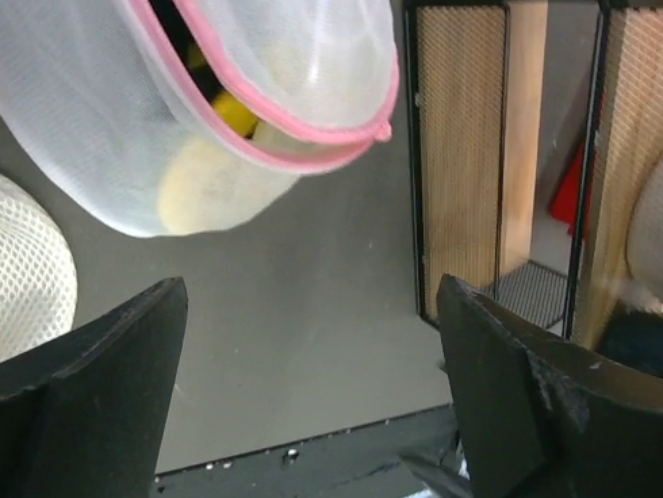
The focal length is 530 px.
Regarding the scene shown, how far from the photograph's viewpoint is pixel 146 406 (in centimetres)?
11.7

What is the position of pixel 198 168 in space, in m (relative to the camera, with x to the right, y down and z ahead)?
(-0.057, -0.035, 0.224)

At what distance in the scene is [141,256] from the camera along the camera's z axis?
338 mm

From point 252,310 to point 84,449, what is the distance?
0.324m

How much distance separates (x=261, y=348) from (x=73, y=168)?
0.239m

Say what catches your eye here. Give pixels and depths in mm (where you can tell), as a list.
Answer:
- yellow bra (232, 110): 199 mm
- laundry bag (177, 46)

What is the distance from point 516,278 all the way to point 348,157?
1.289 ft

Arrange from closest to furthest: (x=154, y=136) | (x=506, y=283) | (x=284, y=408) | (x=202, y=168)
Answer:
1. (x=154, y=136)
2. (x=202, y=168)
3. (x=284, y=408)
4. (x=506, y=283)

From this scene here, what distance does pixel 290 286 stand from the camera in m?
0.422

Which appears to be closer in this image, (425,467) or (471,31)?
(425,467)

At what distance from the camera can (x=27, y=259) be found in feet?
0.934

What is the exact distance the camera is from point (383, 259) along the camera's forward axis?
0.475 m

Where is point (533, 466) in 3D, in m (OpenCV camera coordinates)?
(0.033, 0.035, 0.088)

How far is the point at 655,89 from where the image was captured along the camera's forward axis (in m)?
0.309

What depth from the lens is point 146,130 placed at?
0.199 meters

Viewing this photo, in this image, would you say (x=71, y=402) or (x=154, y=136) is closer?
(x=71, y=402)

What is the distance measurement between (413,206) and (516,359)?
38.4cm

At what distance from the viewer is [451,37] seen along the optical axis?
0.366 m
